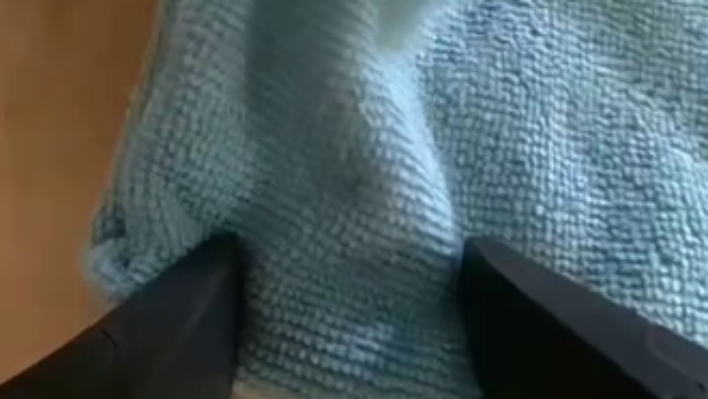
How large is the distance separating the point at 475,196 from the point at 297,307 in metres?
0.03

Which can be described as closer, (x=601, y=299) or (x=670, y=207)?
(x=601, y=299)

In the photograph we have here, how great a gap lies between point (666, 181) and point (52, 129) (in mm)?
102

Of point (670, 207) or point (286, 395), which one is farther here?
point (670, 207)

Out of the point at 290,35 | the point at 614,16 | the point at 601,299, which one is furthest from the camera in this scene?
the point at 614,16

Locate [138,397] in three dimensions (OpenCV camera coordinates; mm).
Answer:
(-19, 17, 60)

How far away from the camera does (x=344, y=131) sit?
105 mm

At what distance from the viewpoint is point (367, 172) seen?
10.4 cm

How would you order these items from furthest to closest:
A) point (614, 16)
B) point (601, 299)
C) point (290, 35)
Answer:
point (614, 16), point (290, 35), point (601, 299)

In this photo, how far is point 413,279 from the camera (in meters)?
0.10

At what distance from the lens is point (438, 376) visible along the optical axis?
0.345ft

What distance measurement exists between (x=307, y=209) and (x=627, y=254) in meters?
0.05

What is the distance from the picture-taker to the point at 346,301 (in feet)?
0.34

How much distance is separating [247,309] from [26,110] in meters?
0.05

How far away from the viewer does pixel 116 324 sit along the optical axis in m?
0.07

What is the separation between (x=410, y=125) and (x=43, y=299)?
0.06m

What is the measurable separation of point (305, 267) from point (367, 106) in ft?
0.08

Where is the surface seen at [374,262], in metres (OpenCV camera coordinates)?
(0.003, 0.009, 0.104)

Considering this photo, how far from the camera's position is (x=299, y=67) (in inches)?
4.18

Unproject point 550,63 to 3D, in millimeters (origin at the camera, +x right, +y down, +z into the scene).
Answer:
(34, -24, 126)

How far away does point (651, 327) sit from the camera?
3.12 inches

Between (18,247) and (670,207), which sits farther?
(670,207)

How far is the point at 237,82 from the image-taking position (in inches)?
4.21
